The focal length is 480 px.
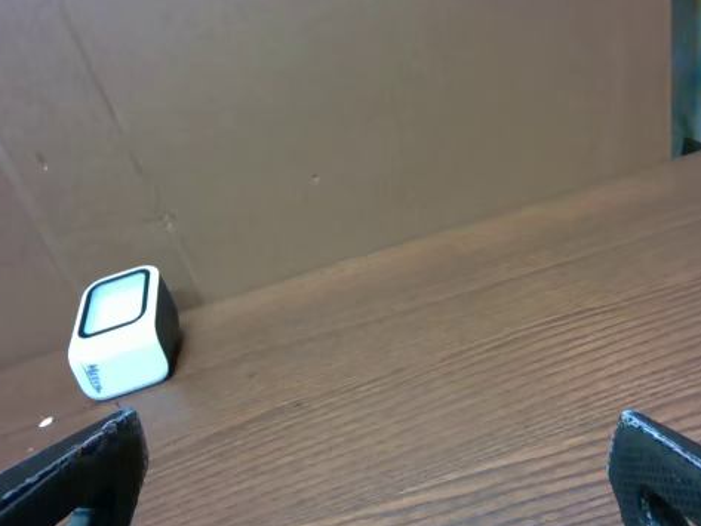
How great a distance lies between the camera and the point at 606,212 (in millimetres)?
562

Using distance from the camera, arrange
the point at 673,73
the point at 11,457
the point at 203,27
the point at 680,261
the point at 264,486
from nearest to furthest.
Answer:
the point at 264,486 → the point at 680,261 → the point at 11,457 → the point at 203,27 → the point at 673,73

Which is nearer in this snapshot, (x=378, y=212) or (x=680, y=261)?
(x=680, y=261)

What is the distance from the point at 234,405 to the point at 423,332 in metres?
0.183

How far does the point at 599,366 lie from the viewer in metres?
0.346

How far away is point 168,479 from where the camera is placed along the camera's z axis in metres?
0.377

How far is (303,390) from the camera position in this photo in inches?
16.83

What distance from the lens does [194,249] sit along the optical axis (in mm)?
633

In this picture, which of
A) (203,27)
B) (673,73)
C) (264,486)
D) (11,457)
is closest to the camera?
(264,486)

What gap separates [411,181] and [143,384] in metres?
0.390

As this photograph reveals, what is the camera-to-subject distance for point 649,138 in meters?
0.626

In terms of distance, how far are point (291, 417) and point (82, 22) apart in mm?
464

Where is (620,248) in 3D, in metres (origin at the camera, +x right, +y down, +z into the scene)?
(0.280, -0.015, 0.482)

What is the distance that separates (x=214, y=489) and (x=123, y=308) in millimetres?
249

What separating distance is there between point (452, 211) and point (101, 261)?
461mm

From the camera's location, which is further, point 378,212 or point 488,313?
point 378,212

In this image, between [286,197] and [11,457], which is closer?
[11,457]

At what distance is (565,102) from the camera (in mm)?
597

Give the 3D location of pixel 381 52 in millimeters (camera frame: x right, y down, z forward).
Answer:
(36, -245, 554)

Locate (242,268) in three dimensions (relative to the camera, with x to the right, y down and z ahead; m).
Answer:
(-0.143, 0.008, 0.648)

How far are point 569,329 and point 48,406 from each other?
53.7 centimetres

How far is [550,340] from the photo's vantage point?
389 mm

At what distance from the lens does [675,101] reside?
0.609m
